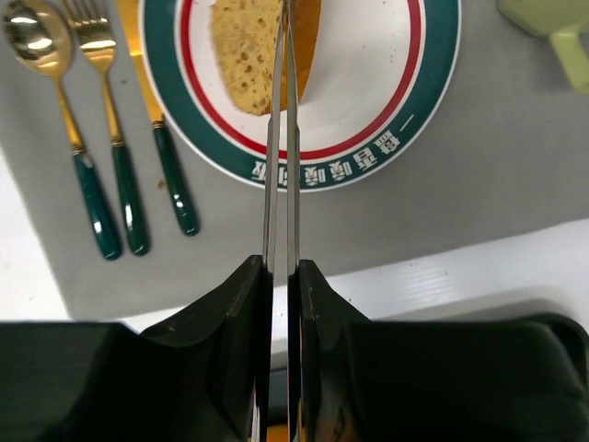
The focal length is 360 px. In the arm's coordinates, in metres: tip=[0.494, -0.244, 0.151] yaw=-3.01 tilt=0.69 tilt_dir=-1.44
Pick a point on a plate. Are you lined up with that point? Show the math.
Plate: pixel (368, 157)
Going straight down, the gripper lands at: (287, 217)
Error right in the image ~ 0.055 m
Error up in the image ~ 0.042 m
Image right, in the arm's axes = (cos(yaw), sin(yaw)) = (cos(-3.01), sin(-3.01)) = (-0.991, -0.131)
Image up, in the arm's axes = (-sin(yaw), cos(yaw)) = (0.131, -0.991)
Move = error right * image right + error up * image up = 0.055 * (-0.991, -0.131) + 0.042 * (0.131, -0.991) = (-0.049, -0.049) m
Target = tip + move = (0.494, -0.244) + (-0.049, -0.049) = (0.445, -0.293) m
Length of the move = sqrt((-0.049)**2 + (-0.049)**2) = 0.069 m
Lined up (within 0.02 m)? 0.069 >= 0.02, so no
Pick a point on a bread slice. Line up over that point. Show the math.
Bread slice: pixel (241, 54)
Going straight down, the gripper lands at: (287, 217)
Error right in the image ~ -0.026 m
Error up in the image ~ 0.101 m
Image right, in the arm's axes = (cos(yaw), sin(yaw)) = (cos(-3.01), sin(-3.01)) = (-0.991, -0.131)
Image up, in the arm's axes = (-sin(yaw), cos(yaw)) = (0.131, -0.991)
Move = error right * image right + error up * image up = -0.026 * (-0.991, -0.131) + 0.101 * (0.131, -0.991) = (0.039, -0.097) m
Target = tip + move = (0.494, -0.244) + (0.039, -0.097) = (0.533, -0.341) m
Length of the move = sqrt(0.039**2 + (-0.097)**2) = 0.105 m
Lined up before the move (within 0.02 m)? 0.105 >= 0.02, so no
